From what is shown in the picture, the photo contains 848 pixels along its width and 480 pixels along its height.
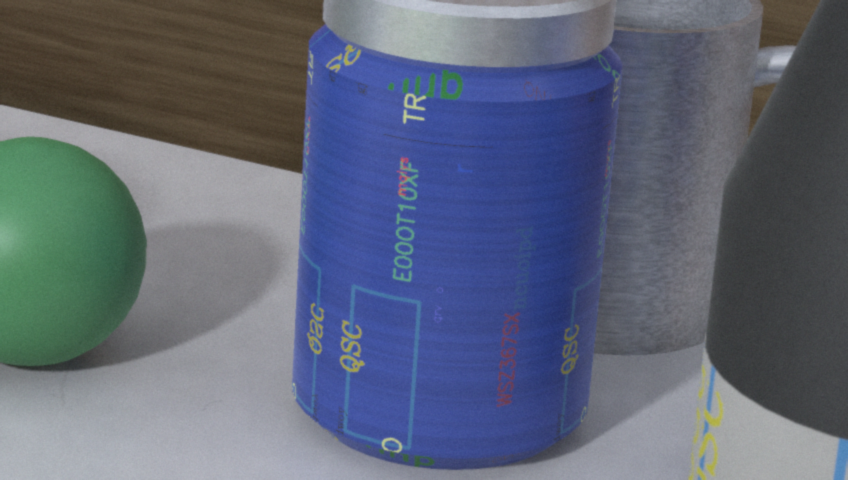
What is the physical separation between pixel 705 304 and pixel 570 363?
0.087 meters

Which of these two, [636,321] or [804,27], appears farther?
[804,27]

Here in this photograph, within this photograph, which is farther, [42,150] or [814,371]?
[42,150]

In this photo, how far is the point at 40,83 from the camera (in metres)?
1.174

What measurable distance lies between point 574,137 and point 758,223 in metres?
0.211

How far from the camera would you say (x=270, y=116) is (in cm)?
112.0

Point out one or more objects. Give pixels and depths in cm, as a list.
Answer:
- jar (454, 225): 51.7 cm

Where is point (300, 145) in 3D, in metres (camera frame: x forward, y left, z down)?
(1.117, 0.059, -0.045)

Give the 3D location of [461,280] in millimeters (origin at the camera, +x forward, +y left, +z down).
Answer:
(522, -8, 9)

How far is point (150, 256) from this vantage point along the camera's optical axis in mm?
657

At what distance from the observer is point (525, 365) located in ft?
1.754

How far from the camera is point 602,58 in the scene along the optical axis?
1.739ft

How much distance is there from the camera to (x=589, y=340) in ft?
1.812

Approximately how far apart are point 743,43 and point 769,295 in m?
0.296

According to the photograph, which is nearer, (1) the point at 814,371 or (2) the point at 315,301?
(1) the point at 814,371

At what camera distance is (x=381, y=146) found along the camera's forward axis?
1.692 ft

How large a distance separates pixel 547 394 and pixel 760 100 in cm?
48.9

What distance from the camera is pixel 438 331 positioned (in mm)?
526
